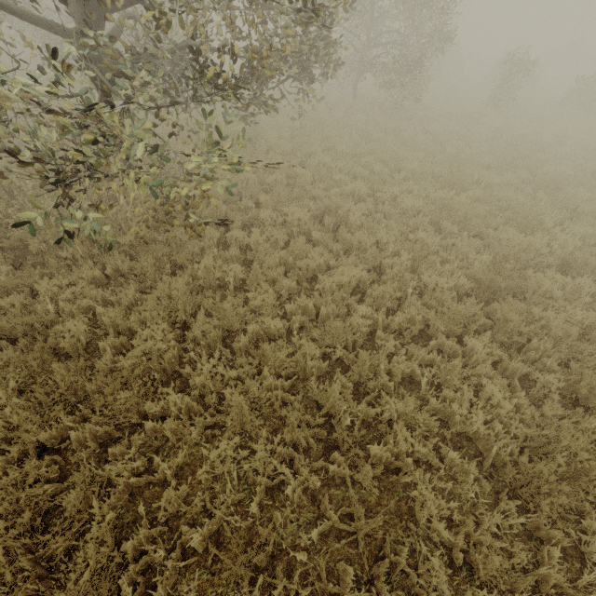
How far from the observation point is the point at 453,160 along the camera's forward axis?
34.3 feet

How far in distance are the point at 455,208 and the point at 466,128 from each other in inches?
397

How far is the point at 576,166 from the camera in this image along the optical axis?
10656 mm

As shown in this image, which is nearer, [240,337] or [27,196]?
[240,337]

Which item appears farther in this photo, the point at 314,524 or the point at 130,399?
the point at 130,399

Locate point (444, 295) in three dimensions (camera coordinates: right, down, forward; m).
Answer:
(2.64, -0.04, 5.36)

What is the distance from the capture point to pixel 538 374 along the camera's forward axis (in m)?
4.16

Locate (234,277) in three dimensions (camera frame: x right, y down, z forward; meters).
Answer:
(-1.22, -0.38, 5.68)

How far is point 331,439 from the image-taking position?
12.4 ft

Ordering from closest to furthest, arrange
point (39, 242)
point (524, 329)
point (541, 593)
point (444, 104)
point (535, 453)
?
point (541, 593), point (535, 453), point (524, 329), point (39, 242), point (444, 104)

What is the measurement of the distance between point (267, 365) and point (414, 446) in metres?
2.17

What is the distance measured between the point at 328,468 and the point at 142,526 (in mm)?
1955

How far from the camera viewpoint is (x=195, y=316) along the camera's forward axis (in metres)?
5.19

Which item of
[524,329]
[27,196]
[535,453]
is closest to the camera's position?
[535,453]

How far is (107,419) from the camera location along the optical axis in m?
3.49

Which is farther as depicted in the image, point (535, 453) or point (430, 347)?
point (430, 347)

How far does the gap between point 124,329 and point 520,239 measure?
8.02 m

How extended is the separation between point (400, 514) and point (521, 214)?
7.84 m

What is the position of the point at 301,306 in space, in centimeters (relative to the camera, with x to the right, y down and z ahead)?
(6, 15, 515)

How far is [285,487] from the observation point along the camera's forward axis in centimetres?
331

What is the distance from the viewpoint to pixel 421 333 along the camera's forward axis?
5137 mm

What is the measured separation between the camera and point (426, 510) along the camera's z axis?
2.84 m

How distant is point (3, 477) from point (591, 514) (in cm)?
621
